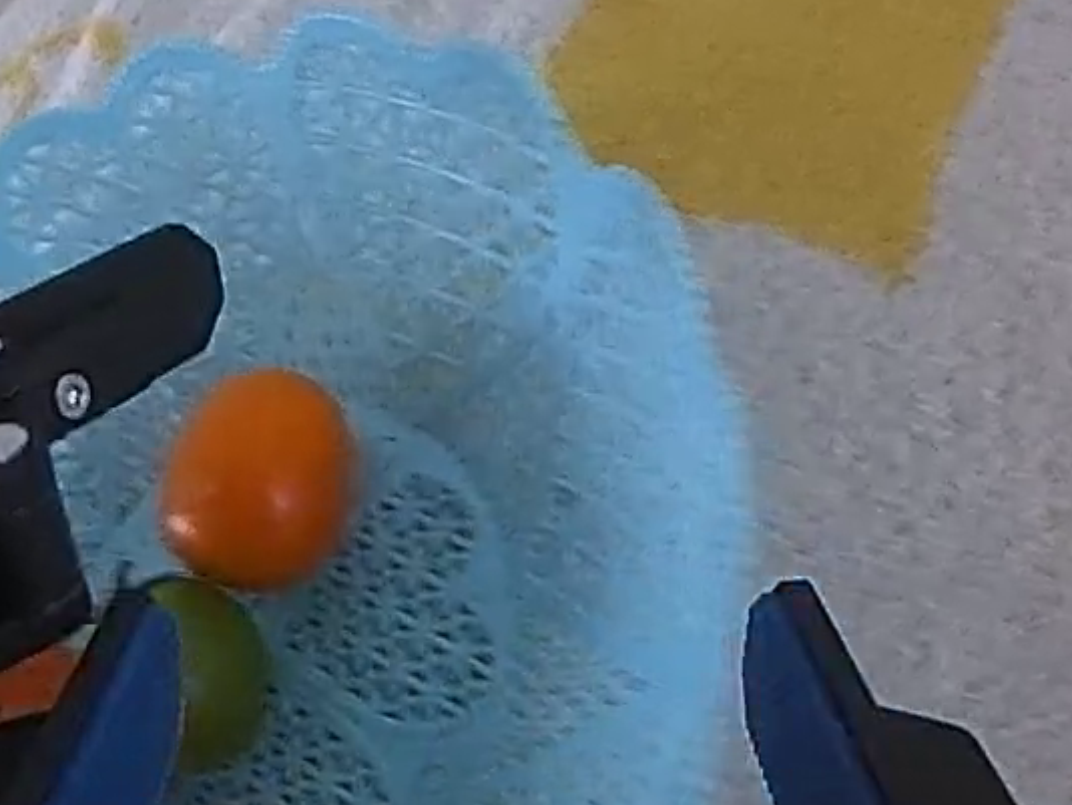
Question: Would the test x > width / 2 evaluate to true for the orange fruit at (265, 460)?
(A) no
(B) yes
Answer: (A) no

Question: To drag the orange fruit at (265, 460) toward the centre of the photo, which way should it be pulled, right or left?
(A) right
(B) left
Answer: (A) right

Question: If this photo were printed and then turned round through a full circle, which side would the green fruit at (221, 641) be on, right or left?
(A) left
(B) right
Answer: (A) left

